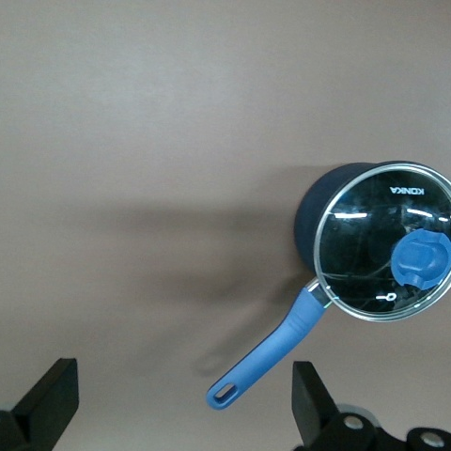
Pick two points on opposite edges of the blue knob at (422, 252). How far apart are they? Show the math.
True size ≈ 5.4 cm
Edge pixels: (416, 287), (427, 230)
Size in pixels = √((427 - 416)² + (287 - 230)²) = 58 px
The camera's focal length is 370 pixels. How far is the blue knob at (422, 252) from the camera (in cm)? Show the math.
Distance from the camera = focal length · true size / size in pixels = 370 · 5.4 / 58 = 34.4 cm
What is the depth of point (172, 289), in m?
0.459
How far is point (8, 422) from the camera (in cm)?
10.4
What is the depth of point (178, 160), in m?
0.424
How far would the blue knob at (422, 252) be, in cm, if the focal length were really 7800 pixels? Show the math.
Distance from the camera = focal length · true size / size in pixels = 7800 · 5.4 / 58 = 726.2 cm
